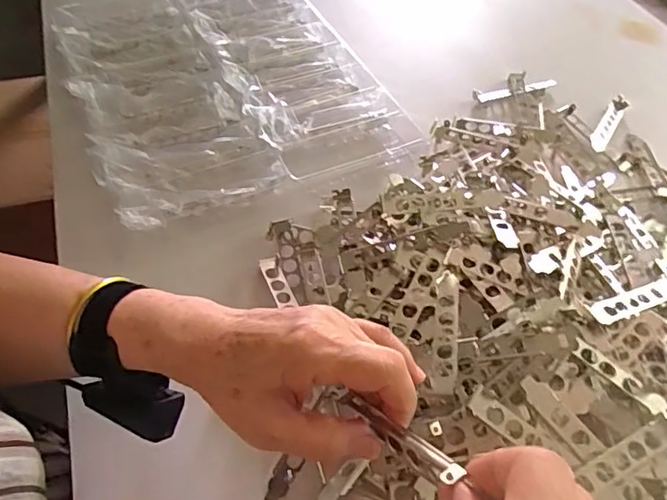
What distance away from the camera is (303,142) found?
600mm

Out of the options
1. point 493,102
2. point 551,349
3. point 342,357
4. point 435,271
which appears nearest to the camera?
point 342,357

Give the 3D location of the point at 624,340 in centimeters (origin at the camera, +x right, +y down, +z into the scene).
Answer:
(23.2, 7.2, 43.9)

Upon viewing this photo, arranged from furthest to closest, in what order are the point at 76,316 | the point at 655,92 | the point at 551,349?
the point at 655,92, the point at 551,349, the point at 76,316

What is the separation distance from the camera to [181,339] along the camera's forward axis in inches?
12.62

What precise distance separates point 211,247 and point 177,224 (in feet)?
0.133

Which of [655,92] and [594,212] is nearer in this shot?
[594,212]

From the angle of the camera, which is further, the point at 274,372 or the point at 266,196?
the point at 266,196

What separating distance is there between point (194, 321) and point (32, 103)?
32.22 inches

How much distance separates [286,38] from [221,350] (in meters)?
0.520

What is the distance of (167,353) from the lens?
324mm

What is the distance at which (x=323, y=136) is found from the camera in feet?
2.008

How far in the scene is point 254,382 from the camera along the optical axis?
29.5 centimetres

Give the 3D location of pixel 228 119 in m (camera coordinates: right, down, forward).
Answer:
(-0.118, -0.145, 0.602)

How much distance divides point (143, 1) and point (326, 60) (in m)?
0.270

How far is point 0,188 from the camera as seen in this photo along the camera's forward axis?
3.078 feet

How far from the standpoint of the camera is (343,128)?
61.8 cm

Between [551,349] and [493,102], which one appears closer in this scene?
[551,349]

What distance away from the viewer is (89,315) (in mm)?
352

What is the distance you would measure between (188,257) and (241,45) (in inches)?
11.63

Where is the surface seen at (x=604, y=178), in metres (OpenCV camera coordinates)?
(0.305, -0.081, 0.613)

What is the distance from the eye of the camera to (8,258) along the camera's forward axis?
39.0 cm
